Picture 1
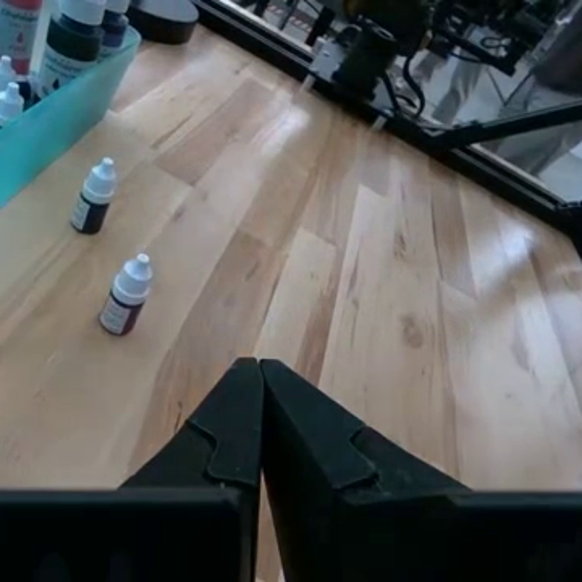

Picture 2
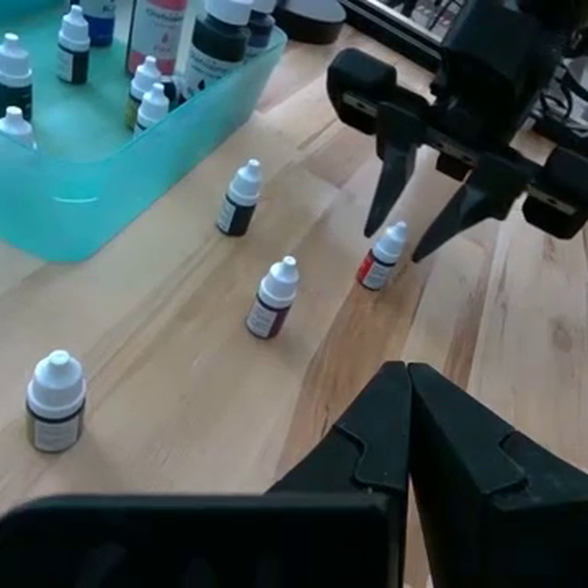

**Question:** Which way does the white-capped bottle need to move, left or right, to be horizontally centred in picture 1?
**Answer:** Right

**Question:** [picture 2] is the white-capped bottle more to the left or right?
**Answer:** Right

